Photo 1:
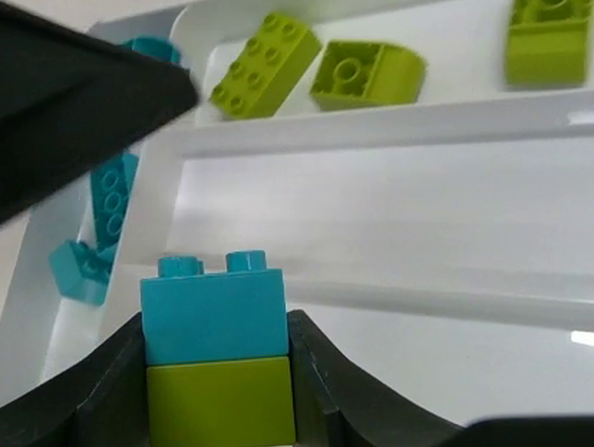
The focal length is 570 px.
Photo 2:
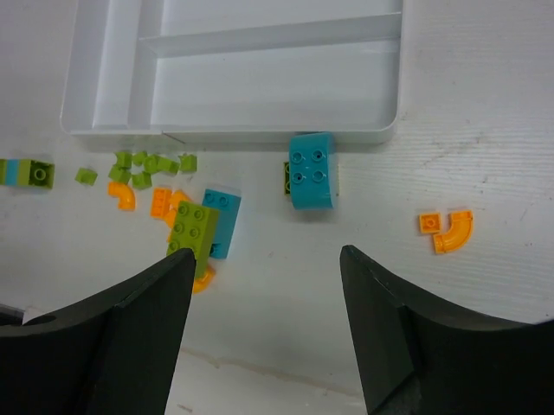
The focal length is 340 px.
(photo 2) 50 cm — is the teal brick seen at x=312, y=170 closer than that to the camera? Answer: Yep
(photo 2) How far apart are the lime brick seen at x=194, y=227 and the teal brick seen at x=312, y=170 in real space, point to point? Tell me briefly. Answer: About 11.0 cm apart.
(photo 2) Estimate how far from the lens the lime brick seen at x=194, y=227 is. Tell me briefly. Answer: It's about 28.9 cm away.
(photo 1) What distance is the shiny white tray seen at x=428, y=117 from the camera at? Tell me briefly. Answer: About 26.2 cm from the camera.
